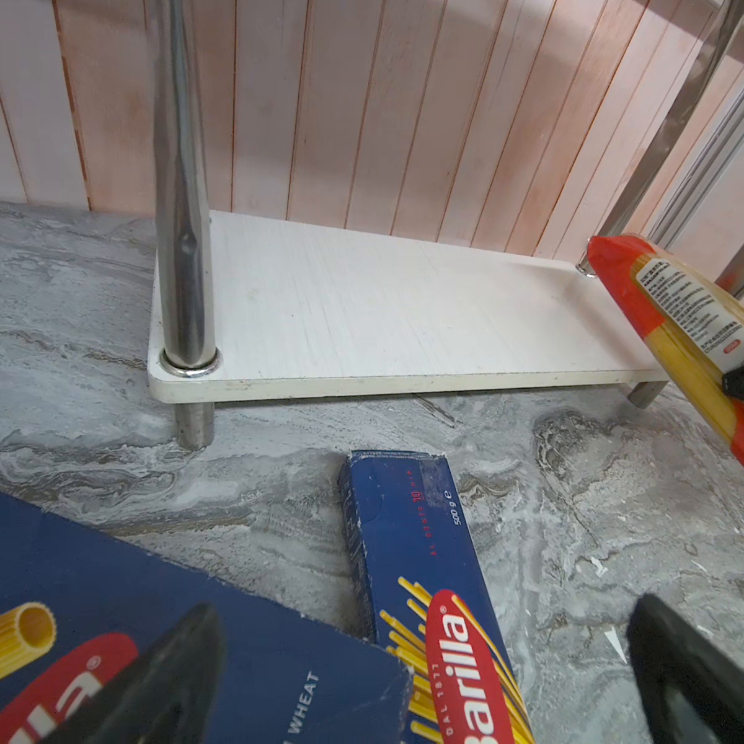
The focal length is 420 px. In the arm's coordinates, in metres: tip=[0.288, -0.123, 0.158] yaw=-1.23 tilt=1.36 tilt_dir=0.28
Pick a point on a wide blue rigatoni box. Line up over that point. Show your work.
Wide blue rigatoni box: pixel (49, 600)
Going straight down, the gripper lands at: (356, 726)
Error right in the picture ≈ -0.108 m
Error up in the picture ≈ 0.027 m
Picture right, in the arm's axes = (cos(yaw), sin(yaw)) = (cos(-1.23), sin(-1.23)) = (0.334, -0.942)
Picture up, in the arm's axes = (-sin(yaw), cos(yaw)) = (0.942, 0.334)
Move = error right * picture right + error up * picture up = -0.108 * (0.334, -0.942) + 0.027 * (0.942, 0.334) = (-0.011, 0.111) m
New position = tip + move = (0.288, -0.123) + (-0.011, 0.111) = (0.277, -0.012) m
Length of the move = sqrt((-0.011)^2 + 0.111^2) = 0.112 m
Lined up before moving (within 0.02 m)? 0.112 >= 0.02, so no
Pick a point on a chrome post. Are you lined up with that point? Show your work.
Chrome post: pixel (182, 205)
Going straight down, the gripper lands at: (356, 726)
Error right in the picture ≈ -0.108 m
Error up in the picture ≈ 0.142 m
Picture right, in the arm's axes = (cos(yaw), sin(yaw)) = (cos(-1.23), sin(-1.23)) = (0.334, -0.942)
Picture up, in the arm's axes = (-sin(yaw), cos(yaw)) = (0.942, 0.334)
Move = error right * picture right + error up * picture up = -0.108 * (0.334, -0.942) + 0.142 * (0.942, 0.334) = (0.098, 0.149) m
New position = tip + move = (0.288, -0.123) + (0.098, 0.149) = (0.386, 0.026) m
Length of the move = sqrt(0.098^2 + 0.149^2) = 0.178 m
Lined up (within 0.02 m)? 0.178 >= 0.02, so no
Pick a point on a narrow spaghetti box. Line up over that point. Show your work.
Narrow spaghetti box: pixel (418, 575)
Going straight down, the gripper lands at: (356, 726)
Error right in the picture ≈ 0.030 m
Error up in the picture ≈ 0.070 m
Picture right, in the arm's axes = (cos(yaw), sin(yaw)) = (cos(-1.23), sin(-1.23)) = (0.334, -0.942)
Picture up, in the arm's axes = (-sin(yaw), cos(yaw)) = (0.942, 0.334)
Move = error right * picture right + error up * picture up = 0.030 * (0.334, -0.942) + 0.070 * (0.942, 0.334) = (0.076, -0.005) m
New position = tip + move = (0.288, -0.123) + (0.076, -0.005) = (0.364, -0.128) m
Length of the move = sqrt(0.076^2 + (-0.005)^2) = 0.076 m
Lined up before moving (within 0.02 m)? 0.076 >= 0.02, so no
